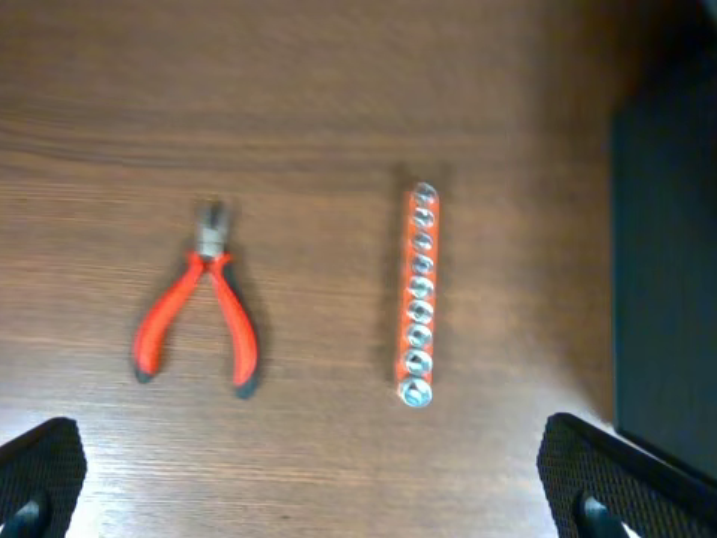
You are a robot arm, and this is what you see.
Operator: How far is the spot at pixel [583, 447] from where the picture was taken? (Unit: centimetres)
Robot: 8.5 centimetres.
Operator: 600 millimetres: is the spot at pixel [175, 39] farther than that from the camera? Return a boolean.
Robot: False
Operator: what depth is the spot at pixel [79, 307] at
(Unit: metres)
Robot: 0.273 metres.
